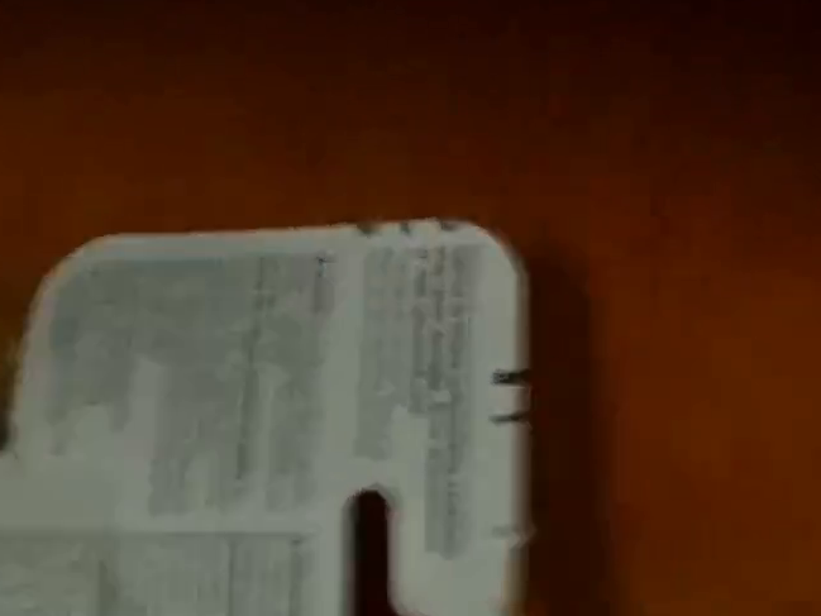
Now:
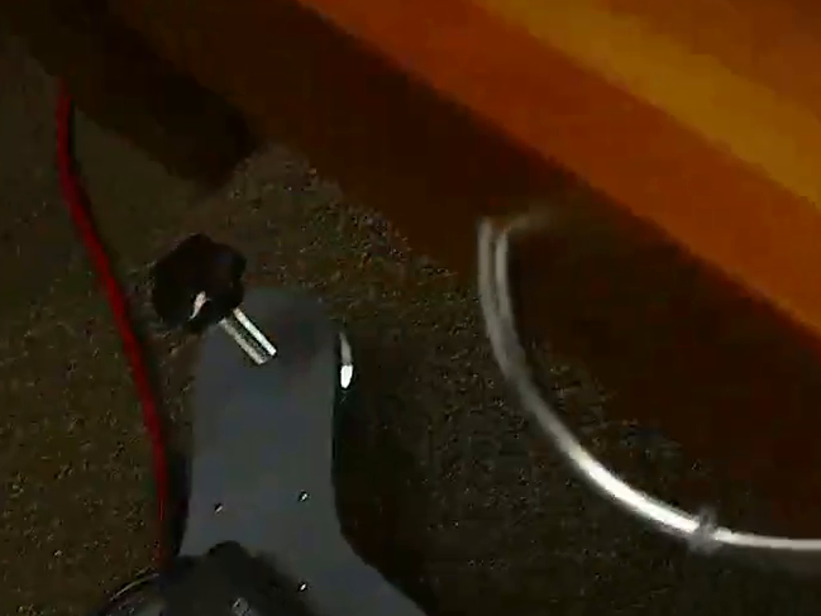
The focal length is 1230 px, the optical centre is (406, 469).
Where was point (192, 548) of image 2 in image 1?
out of view
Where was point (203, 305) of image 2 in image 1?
out of view
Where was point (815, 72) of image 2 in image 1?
out of view
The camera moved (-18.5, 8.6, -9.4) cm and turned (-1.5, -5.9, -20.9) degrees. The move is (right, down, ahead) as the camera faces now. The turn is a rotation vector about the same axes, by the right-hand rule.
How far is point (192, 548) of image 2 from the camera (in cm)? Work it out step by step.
In image 1: out of view, so can't triangulate
Depth ≈ 76.8 cm
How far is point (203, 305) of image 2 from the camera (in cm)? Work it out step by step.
In image 1: out of view, so can't triangulate
Depth ≈ 72.5 cm
